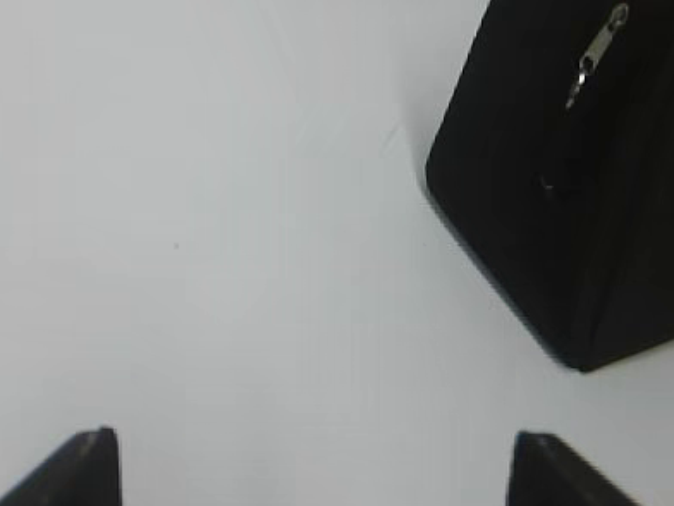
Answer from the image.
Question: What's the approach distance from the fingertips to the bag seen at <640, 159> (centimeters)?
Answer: Around 23 centimeters forward.

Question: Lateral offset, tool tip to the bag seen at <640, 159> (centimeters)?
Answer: 13 centimeters to the right, more or less.

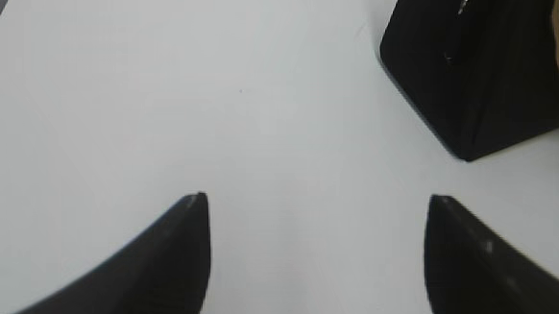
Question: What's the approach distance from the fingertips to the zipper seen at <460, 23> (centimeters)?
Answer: Around 26 centimeters forward.

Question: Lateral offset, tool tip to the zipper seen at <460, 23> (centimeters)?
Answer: 11 centimeters to the right, more or less.

